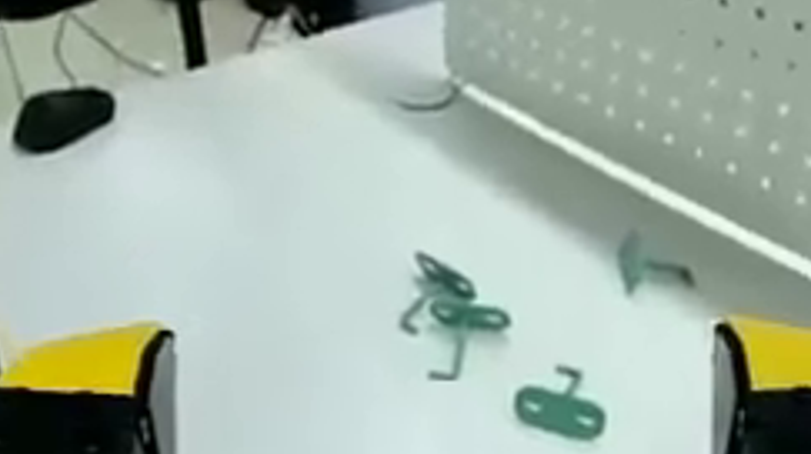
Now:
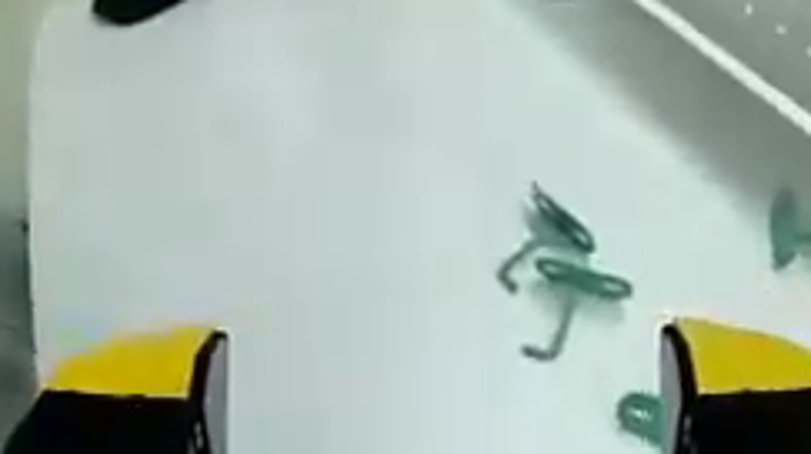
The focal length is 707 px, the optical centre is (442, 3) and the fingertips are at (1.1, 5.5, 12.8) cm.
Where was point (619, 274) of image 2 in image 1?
[500, 309]
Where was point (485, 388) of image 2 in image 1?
[401, 406]
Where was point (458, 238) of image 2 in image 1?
[357, 299]
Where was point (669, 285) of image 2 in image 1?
[537, 316]
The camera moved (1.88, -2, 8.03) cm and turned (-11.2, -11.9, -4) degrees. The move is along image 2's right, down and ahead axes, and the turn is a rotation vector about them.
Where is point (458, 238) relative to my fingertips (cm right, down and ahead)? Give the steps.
Match in image 1: (357, 299)
Lens distortion: too large to triangulate
Depth ≈ 32.2 cm
Right of the camera ≈ 0.8 cm
Down from the camera ≈ 11.1 cm
From the fingertips = (right, down, depth) - fingertips = (0.8, 11.1, 32.2) - (1.1, 5.5, 12.8) = (-0.3, 5.6, 19.4) cm
Between the fingers? no
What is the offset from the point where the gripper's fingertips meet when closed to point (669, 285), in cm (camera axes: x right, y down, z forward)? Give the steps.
Match in image 1: (537, 316)
Lens distortion: large, but it mostly cancels out here
Without the rotation = (537, 316) rotated by (11.2, 11.9, 4) degrees = (664, 183)
Disparity in y = 183 - 285 = -102 px
Pixels from centre = 183 - 3 = 180 px
Depth = (focal length × move down - pixels from centre × move ahead) / disparity = (707 × (-2) - 180 × 8.03) / (-102) = (-1414 - 1445.4) / (-102) = -2859.4 / (-102) = 28.0 cm
Right of the camera ≈ 9.9 cm
Down from the camera ≈ 12.3 cm
From the fingertips = (right, down, depth) - fingertips = (9.9, 12.3, 28.0) - (1.1, 5.5, 12.8) = (8.8, 6.8, 15.2) cm
Between the fingers? no
